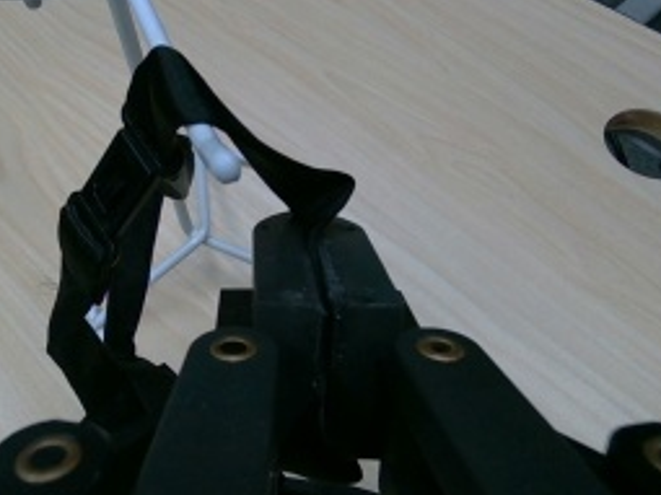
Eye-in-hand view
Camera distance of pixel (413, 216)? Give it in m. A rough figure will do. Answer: 0.31 m
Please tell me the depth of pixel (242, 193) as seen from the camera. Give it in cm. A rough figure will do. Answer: 31 cm
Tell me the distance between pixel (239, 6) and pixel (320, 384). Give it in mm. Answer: 353 mm
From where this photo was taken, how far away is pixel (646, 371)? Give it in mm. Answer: 280 mm
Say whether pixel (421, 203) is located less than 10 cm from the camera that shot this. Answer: Nope
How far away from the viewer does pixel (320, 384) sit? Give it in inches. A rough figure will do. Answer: 3 in
